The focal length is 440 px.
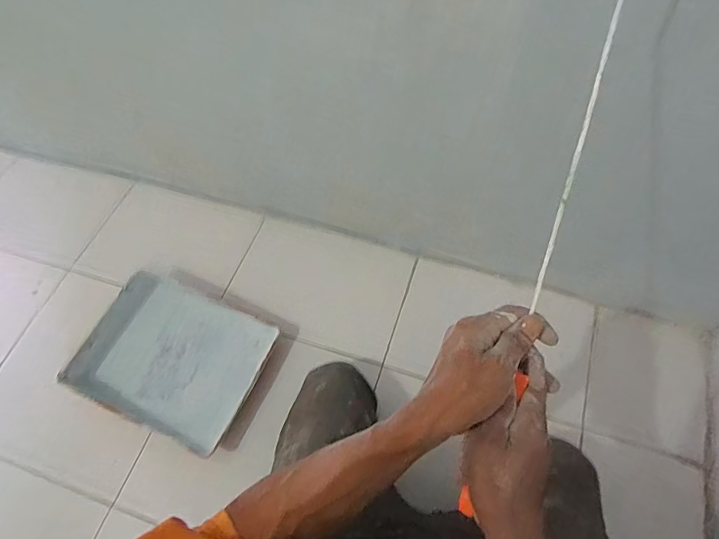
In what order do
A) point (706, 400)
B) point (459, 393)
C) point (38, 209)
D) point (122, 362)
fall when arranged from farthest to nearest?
point (38, 209) → point (122, 362) → point (706, 400) → point (459, 393)

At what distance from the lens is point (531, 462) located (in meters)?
0.353

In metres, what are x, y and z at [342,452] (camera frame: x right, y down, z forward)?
(-0.014, 0.159, 0.386)

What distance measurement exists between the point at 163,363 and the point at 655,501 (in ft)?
3.224

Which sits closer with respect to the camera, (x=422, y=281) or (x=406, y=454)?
(x=406, y=454)

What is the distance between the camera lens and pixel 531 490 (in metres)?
0.346

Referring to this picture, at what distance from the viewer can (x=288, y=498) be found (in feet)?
1.272

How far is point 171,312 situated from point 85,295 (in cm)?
29.9

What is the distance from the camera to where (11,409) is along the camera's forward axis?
1.013 meters

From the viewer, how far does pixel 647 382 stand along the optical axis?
0.834 m

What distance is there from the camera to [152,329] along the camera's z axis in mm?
980

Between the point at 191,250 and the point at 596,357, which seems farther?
the point at 191,250

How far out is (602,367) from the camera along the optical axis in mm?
865

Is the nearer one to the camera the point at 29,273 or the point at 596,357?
the point at 596,357

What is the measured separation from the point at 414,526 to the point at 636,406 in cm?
53.6

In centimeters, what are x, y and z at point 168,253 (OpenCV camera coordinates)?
(-51.6, -4.2, 122.9)

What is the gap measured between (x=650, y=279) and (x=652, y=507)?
0.408 metres

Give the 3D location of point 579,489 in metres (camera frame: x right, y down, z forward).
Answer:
(0.310, 0.310, 0.608)

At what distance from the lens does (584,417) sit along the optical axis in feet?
2.760

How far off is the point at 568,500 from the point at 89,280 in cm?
114.4

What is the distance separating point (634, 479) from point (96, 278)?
126.7 cm

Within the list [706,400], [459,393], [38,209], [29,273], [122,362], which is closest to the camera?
[459,393]

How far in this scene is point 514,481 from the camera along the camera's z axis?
0.346 m
